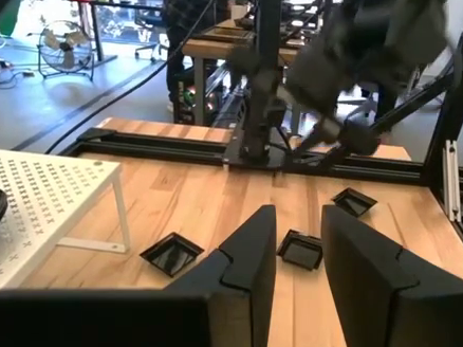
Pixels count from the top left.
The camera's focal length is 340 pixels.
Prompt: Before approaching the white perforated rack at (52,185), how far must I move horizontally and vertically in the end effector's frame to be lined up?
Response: Left by 24.6 centimeters / down by 9.3 centimeters

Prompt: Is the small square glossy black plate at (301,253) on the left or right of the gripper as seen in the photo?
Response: Right

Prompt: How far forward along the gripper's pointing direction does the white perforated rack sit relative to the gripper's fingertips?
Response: Around 24.0 centimeters

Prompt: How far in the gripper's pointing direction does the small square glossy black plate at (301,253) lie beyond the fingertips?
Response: Around 32.1 centimeters

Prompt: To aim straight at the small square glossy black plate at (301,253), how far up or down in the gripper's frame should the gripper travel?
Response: Down by 23.3 centimeters

